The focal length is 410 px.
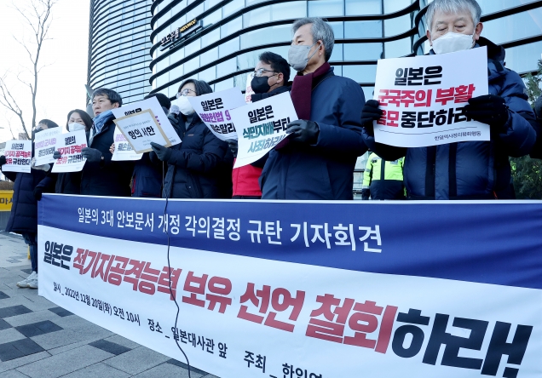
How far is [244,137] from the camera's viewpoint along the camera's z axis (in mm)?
2368

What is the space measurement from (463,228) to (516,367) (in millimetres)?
469

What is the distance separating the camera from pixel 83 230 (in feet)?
10.8

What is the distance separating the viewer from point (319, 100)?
2.41 m

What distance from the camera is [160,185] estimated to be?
3954mm

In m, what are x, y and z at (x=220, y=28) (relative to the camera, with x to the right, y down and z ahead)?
(-3.45, -10.92, 28.03)

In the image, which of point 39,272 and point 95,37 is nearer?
point 39,272

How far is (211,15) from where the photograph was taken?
2938 cm

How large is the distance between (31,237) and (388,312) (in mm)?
4362

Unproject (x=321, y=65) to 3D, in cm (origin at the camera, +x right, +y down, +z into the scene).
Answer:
(31, -75, 250)

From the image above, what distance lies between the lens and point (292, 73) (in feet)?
64.7

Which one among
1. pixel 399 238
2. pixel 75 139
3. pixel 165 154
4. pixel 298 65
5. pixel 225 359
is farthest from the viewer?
pixel 75 139

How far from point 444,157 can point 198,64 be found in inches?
1198

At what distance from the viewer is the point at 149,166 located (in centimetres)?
393

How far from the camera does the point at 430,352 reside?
146 cm

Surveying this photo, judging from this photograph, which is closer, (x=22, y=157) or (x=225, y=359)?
(x=225, y=359)

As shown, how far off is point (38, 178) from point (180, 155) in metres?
2.49

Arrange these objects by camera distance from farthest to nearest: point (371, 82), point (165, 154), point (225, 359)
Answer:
point (371, 82) → point (165, 154) → point (225, 359)

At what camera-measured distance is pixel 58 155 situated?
4099 millimetres

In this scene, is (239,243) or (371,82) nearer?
(239,243)

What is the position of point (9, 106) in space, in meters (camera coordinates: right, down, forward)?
(-6.72, -2.12, 10.61)

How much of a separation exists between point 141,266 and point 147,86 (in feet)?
180

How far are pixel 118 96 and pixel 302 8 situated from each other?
68.5 feet
